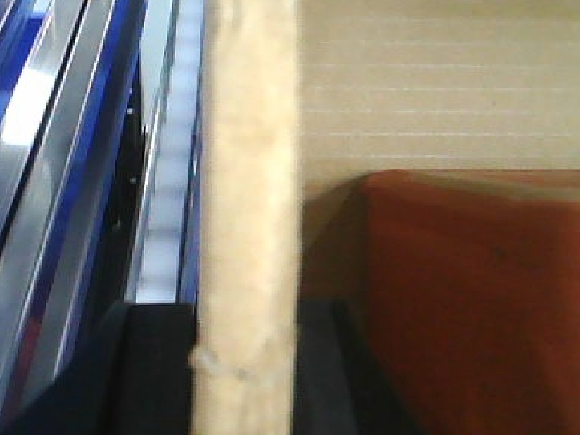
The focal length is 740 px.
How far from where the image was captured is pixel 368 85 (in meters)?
0.267

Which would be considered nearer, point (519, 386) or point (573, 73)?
point (519, 386)

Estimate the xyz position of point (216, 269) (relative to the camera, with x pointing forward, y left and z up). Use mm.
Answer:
(77, 8, -5)

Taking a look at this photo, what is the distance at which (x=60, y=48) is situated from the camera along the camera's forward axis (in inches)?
22.27

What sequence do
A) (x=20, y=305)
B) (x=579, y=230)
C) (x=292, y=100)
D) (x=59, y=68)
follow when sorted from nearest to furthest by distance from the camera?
(x=292, y=100) < (x=579, y=230) < (x=20, y=305) < (x=59, y=68)

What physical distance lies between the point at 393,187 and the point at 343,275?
0.048m

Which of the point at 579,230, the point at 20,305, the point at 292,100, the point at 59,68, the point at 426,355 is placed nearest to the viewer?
the point at 292,100

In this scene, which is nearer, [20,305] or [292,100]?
[292,100]

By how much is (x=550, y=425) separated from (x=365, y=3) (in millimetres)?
157

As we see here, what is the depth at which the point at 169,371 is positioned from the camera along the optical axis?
0.094 metres

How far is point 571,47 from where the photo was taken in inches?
10.92

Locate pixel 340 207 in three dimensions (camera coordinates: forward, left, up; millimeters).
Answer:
(267, -18, 4)

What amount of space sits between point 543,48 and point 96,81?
38.1cm

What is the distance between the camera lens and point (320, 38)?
0.264 metres

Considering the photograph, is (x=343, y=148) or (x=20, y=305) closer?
(x=343, y=148)

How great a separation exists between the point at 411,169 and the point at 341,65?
0.148ft

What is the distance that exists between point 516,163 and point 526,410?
0.122m

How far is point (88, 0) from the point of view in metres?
0.629

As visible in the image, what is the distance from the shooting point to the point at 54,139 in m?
0.499

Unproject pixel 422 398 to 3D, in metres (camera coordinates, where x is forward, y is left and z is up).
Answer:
(0.245, -0.041, -0.056)

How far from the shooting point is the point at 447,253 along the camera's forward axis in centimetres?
21.4

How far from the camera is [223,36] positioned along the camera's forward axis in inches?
2.92
